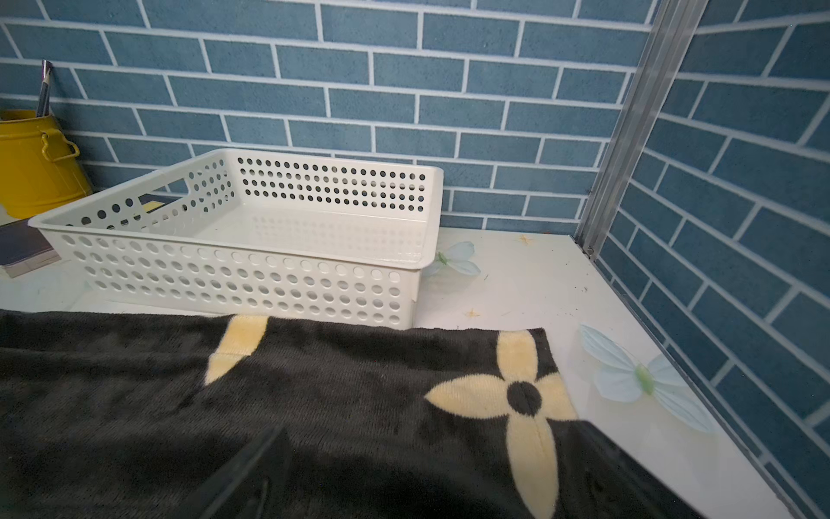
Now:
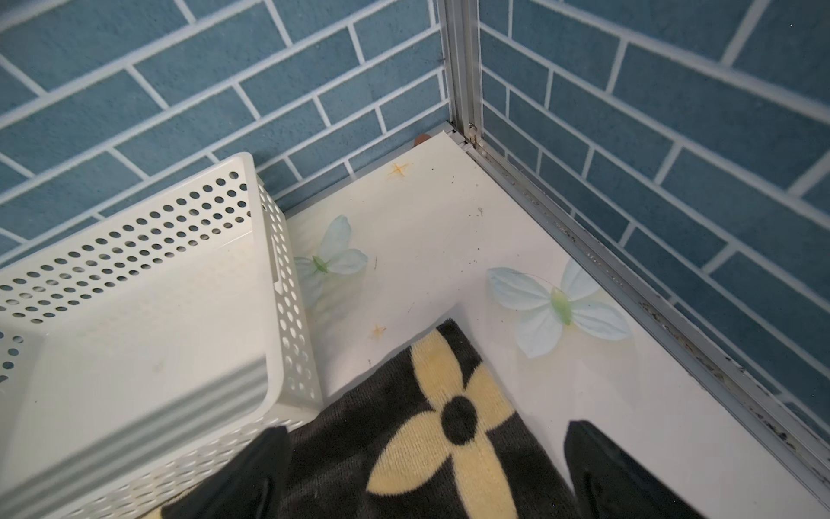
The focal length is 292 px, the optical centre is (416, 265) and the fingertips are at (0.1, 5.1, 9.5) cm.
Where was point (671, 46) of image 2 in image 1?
[800, 213]
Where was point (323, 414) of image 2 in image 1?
[414, 330]
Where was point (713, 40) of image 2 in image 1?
out of view
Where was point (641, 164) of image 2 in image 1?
[753, 303]
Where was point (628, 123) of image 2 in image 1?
[748, 266]
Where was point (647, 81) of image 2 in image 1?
[774, 235]
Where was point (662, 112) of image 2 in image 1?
[783, 260]
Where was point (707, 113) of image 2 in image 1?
[826, 266]
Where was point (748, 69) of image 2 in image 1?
out of view
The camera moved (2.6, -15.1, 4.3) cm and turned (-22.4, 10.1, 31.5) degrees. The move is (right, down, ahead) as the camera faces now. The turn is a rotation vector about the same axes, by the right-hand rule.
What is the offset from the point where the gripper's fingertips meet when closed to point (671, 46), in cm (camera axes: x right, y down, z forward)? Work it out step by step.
Same point in image 1: (800, 213)
Lens distortion: small
Without the rotation = (800, 213) rotated by (22.4, -10.1, -31.5) degrees = (656, -105)
Shift in y = -105 - 46 = -151 px
Pixels from centre = -105 - 265 = -370 px
Depth = (focal length * move down - pixels from centre * move ahead) / shift = (292 * (-15.1) - (-370) * 4.3) / (-151) = (-4409.2 - (-1591)) / (-151) = -2818.2 / (-151) = 18.7 cm
Right of the camera: about 16.4 cm
Down from the camera: about -13.2 cm
From the fingertips = (right, down, depth) - fingertips = (16.4, -13.2, 18.7) - (0.1, 5.1, 9.5) = (16.3, -18.3, 9.2) cm
Between the fingers? no
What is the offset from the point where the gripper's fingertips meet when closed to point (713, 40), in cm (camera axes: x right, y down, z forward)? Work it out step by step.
Same point in image 1: out of view, so can't triangulate
Estimated depth: about 16.0 cm
Right of the camera: about 16.3 cm
Down from the camera: about -11.6 cm
From the fingertips = (right, down, depth) - fingertips = (16.3, -11.6, 16.0) - (0.1, 5.1, 9.5) = (16.2, -16.7, 6.5) cm
Between the fingers? no
